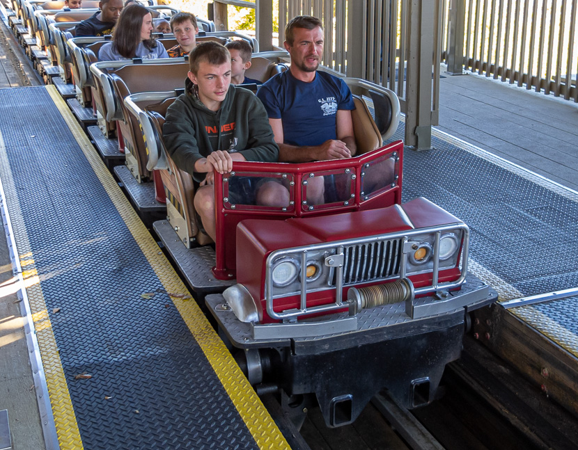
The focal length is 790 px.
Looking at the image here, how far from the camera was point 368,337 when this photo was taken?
308 centimetres

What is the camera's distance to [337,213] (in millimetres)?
3358

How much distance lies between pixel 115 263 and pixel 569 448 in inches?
86.3

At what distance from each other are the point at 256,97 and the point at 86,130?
288 cm

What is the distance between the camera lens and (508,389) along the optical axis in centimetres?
336

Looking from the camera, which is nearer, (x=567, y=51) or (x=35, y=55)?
(x=567, y=51)

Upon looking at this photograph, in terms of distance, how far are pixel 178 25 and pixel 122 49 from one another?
46cm

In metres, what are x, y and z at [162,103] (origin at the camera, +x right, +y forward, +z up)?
(-0.68, 4.26, 0.65)

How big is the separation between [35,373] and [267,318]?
880 mm

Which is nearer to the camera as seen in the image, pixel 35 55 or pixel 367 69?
pixel 367 69

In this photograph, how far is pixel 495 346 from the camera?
340 cm

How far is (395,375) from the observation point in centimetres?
322

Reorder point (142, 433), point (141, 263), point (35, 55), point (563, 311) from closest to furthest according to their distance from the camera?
1. point (142, 433)
2. point (563, 311)
3. point (141, 263)
4. point (35, 55)

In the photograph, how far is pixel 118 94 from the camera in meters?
4.86

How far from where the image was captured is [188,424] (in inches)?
108

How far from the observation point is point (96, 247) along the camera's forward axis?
410 centimetres

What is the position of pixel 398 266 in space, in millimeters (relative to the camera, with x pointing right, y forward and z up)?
(423, 3073, -157)

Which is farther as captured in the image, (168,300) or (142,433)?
(168,300)

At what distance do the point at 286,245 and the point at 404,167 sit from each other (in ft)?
7.66

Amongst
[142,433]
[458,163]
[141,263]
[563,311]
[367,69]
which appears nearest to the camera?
[142,433]

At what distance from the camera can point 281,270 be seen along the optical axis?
114 inches

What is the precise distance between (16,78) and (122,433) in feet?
29.3

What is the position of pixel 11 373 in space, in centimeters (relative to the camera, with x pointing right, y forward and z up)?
(-104, 305, -55)
